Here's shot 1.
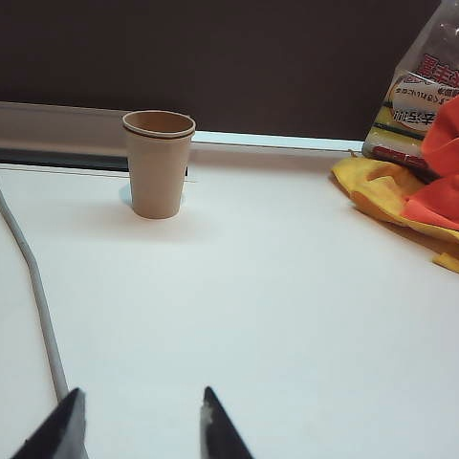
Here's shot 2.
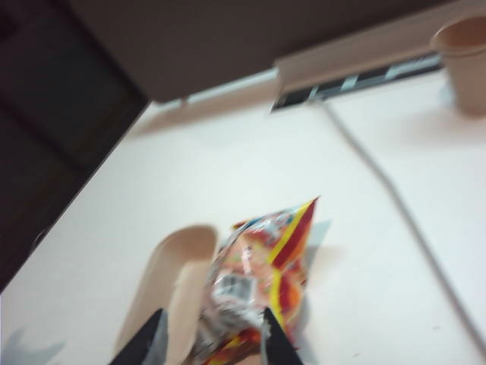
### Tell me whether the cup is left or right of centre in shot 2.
right

